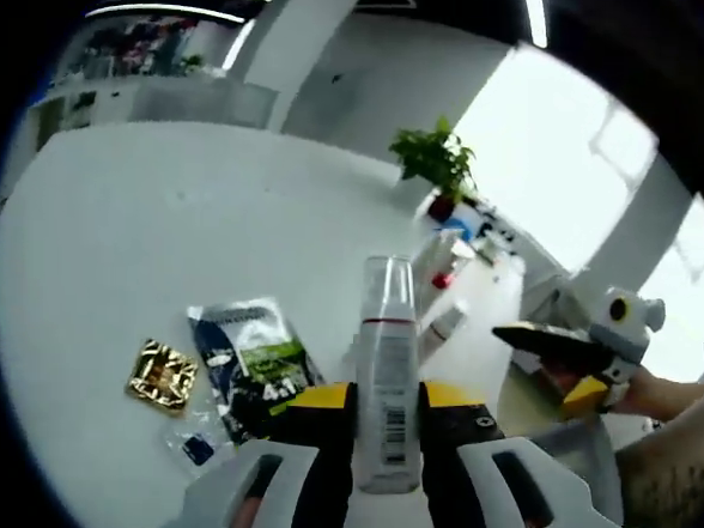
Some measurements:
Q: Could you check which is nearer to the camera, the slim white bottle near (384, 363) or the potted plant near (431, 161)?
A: The slim white bottle is closest.
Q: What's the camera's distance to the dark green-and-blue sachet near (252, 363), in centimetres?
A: Maybe 22.3 centimetres.
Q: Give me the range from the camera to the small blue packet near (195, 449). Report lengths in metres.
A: That's 0.132 metres.
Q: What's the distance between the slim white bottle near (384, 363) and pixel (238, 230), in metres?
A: It's about 0.343 metres.
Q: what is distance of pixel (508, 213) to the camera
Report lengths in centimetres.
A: 187.1 centimetres from the camera.
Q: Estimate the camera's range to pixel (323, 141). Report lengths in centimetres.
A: I'd say 276.9 centimetres.
